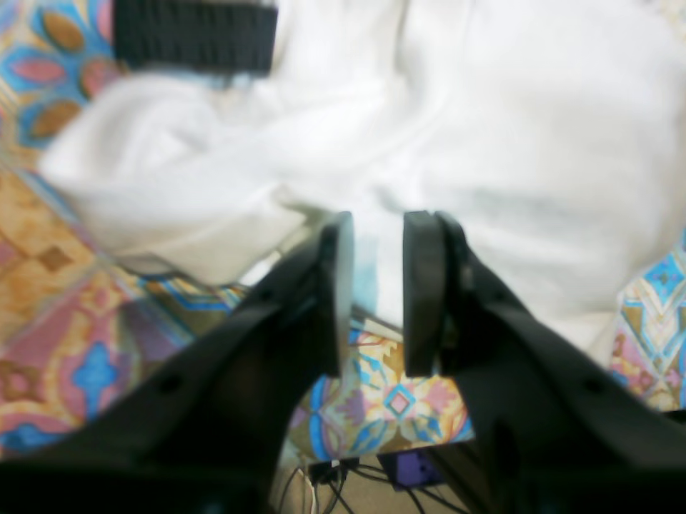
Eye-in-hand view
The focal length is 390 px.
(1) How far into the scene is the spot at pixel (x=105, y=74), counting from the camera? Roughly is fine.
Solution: 6 inches from the camera.
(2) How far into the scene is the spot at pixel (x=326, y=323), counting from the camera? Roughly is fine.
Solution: 4 inches from the camera.
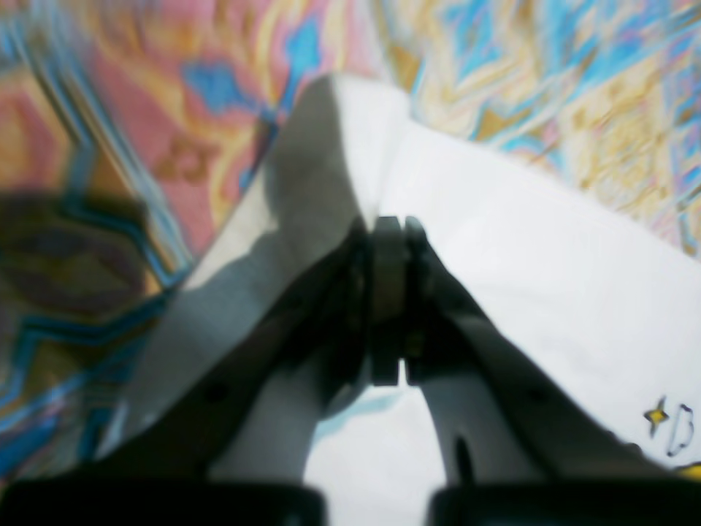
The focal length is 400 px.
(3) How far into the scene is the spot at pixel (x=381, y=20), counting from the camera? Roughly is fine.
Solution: 6 inches from the camera.
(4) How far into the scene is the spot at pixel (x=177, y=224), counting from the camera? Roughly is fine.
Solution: 5 inches from the camera.
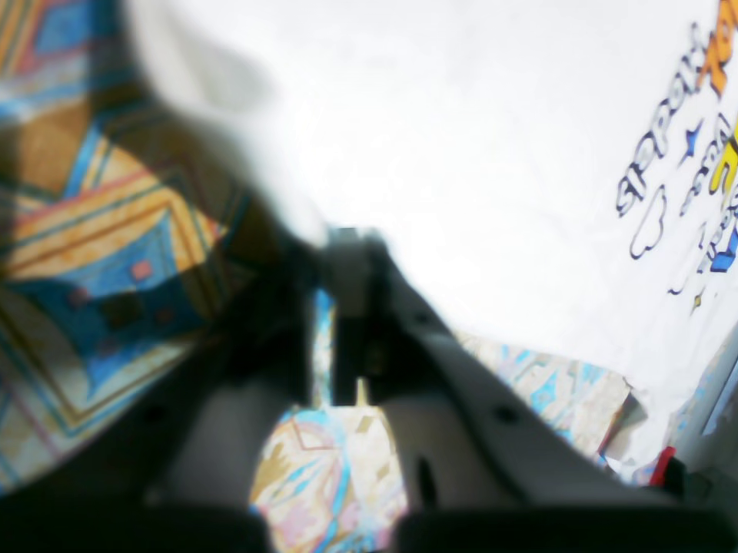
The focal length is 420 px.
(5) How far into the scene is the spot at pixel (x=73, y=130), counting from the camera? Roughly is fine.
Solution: 3 inches from the camera.
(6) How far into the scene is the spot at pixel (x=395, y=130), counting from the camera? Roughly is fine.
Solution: 5 inches from the camera.
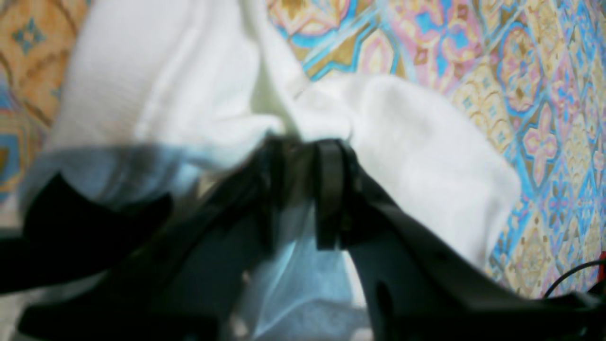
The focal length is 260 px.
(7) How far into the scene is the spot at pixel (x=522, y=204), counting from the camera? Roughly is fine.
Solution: 10 inches from the camera.
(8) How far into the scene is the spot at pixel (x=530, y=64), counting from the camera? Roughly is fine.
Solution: 10 inches from the camera.
